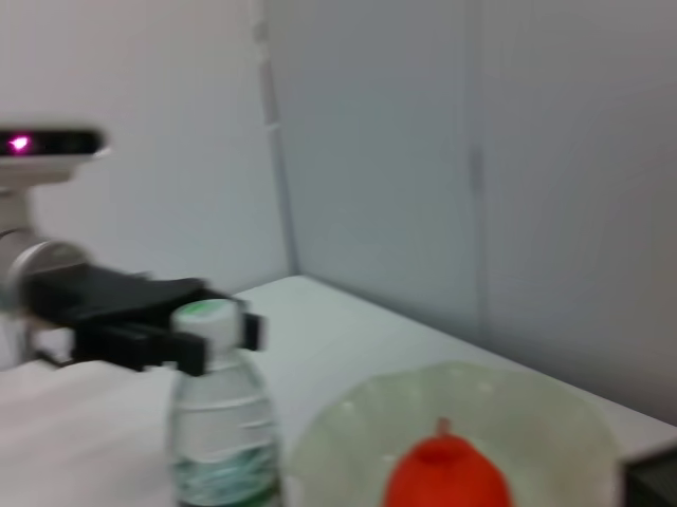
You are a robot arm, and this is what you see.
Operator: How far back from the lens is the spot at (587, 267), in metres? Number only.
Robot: 0.583
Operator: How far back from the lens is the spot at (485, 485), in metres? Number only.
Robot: 0.394
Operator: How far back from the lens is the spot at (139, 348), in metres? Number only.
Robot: 0.345
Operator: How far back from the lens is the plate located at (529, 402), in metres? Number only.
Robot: 0.499
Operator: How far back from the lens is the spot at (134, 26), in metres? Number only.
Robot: 0.799
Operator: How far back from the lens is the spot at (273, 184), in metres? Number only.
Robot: 0.964
